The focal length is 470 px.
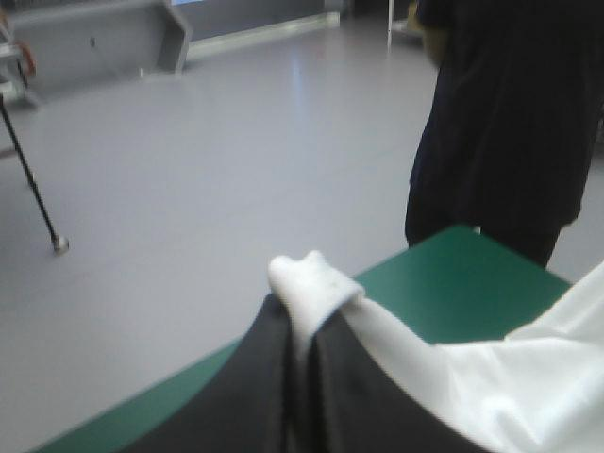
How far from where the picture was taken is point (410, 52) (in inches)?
197.08

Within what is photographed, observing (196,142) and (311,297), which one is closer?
(311,297)

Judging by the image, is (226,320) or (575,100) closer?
(575,100)

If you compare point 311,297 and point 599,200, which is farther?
point 599,200

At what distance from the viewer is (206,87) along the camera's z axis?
4.508 m

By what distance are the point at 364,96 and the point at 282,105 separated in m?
0.696

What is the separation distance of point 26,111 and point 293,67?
8.411 feet

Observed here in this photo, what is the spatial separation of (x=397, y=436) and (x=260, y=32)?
616.9 centimetres

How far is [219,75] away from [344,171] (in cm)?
249.4

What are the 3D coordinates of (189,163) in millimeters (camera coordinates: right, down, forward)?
(-730, -266, 3130)

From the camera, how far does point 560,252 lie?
2.129m

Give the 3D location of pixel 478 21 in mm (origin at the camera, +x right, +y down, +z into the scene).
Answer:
(371, -376, 971)

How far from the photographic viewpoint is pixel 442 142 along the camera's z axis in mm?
1165

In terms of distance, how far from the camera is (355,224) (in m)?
2.401

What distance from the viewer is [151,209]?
2.659 metres

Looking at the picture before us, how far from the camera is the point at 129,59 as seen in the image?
5.022 meters

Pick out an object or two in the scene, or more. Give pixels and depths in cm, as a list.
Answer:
- teal-green cover (453, 284): 90.4 cm

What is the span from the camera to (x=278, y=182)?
2827 millimetres
